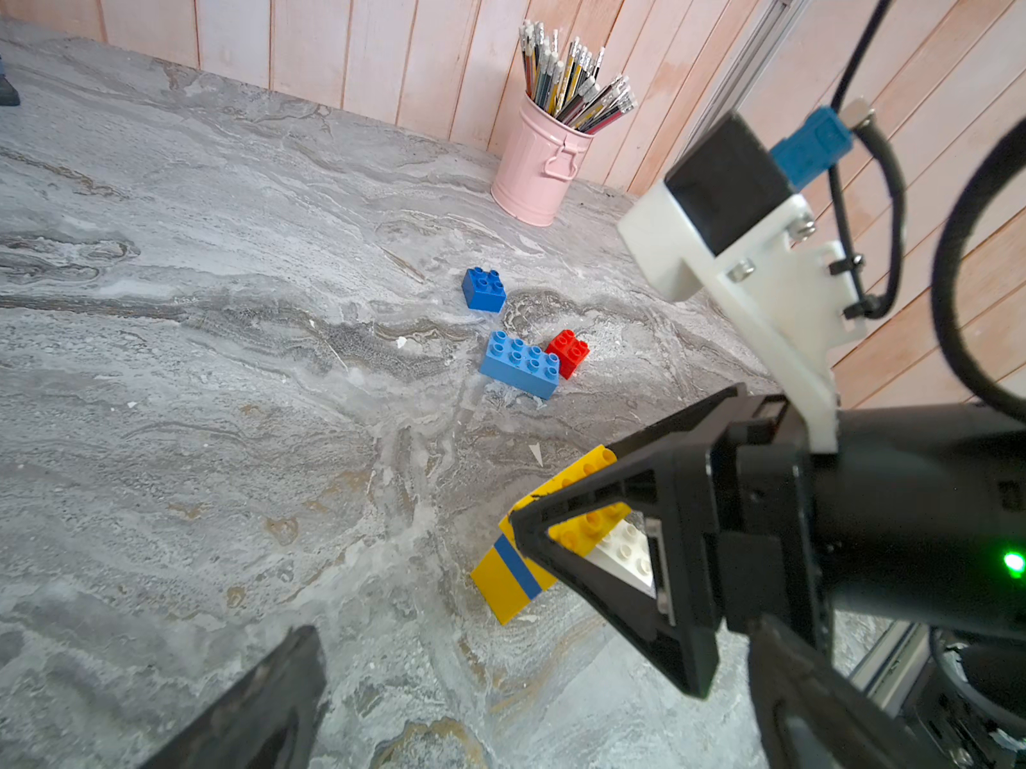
> If the robot picked up the marble at (233, 452) and carried it over to the pink pencil cup at (545, 148), would it move up or down in the image?
A) down
B) up
B
> Quick check: is the pink pencil cup at (545, 148) too wide for fingers that open to 10 cm?
A) No
B) Yes
A
> With the gripper camera fixed, should the marble at (233, 452) be shifted right or left to centre it horizontally?
A) left
B) right
B
> From the camera's view, to reach the marble at (233, 452), which way must the pink pencil cup at (545, 148) travel horizontally?
A) left
B) right
A
